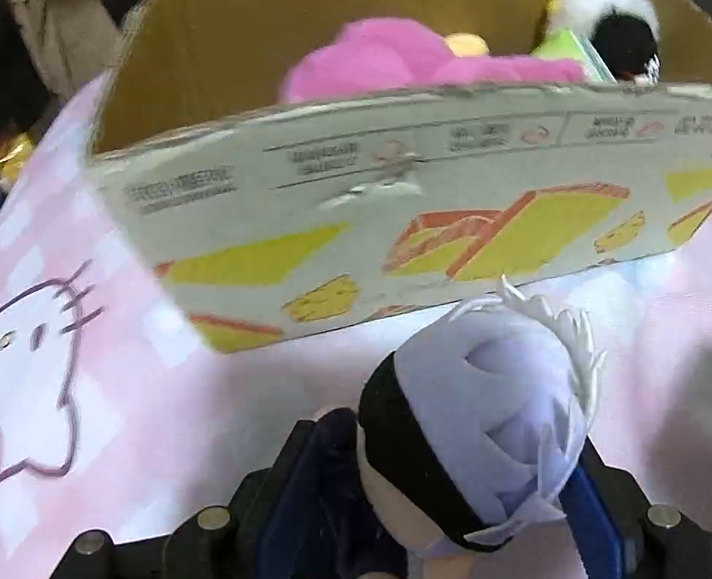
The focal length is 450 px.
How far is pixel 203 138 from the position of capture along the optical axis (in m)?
0.091

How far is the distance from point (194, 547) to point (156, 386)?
0.131m

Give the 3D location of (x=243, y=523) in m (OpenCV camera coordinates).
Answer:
(-0.023, 0.043, 0.076)

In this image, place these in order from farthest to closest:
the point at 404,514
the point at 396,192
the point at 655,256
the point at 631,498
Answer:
the point at 655,256 > the point at 396,192 > the point at 404,514 > the point at 631,498

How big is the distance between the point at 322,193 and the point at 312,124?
23 mm

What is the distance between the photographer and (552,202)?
0.140 m

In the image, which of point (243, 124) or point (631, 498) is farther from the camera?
point (243, 124)

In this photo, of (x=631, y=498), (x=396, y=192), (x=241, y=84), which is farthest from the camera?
(x=241, y=84)

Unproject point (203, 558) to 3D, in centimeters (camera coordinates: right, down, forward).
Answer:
(-2.8, 4.5, 6.5)

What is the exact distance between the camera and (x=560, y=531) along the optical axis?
0.139m

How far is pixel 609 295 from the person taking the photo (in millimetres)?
190

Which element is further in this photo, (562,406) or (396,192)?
(396,192)

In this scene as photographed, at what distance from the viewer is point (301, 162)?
0.103m

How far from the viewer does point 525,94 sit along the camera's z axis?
96 mm

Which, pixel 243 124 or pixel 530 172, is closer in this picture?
pixel 243 124

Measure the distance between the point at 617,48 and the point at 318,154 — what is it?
0.570ft

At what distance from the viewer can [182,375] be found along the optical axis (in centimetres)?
18.5

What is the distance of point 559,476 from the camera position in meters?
0.079

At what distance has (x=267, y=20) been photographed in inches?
7.65

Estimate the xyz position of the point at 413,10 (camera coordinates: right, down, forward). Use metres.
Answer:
(0.024, -0.148, 0.205)

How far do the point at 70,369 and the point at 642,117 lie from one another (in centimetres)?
26.3

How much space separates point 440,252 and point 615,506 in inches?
4.03
